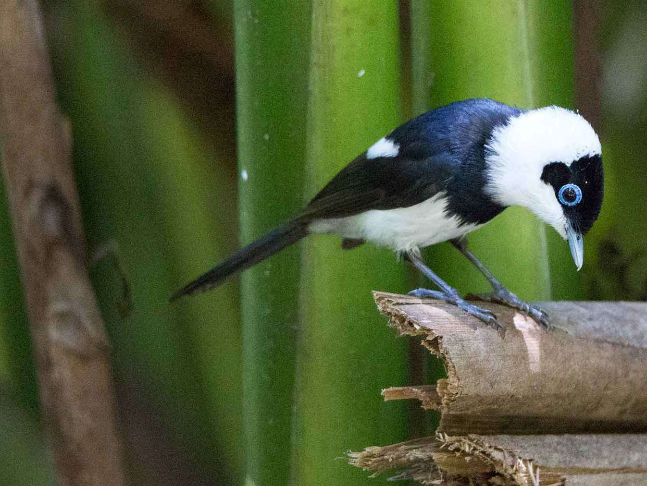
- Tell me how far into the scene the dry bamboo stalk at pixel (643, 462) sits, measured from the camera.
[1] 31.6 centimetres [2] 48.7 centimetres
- [2]
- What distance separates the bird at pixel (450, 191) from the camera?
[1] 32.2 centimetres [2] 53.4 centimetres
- [2]
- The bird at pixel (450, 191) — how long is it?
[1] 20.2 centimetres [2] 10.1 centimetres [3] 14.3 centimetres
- [3]
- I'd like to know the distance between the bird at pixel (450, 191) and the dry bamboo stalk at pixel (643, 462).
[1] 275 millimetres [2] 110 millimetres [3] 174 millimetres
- [2]
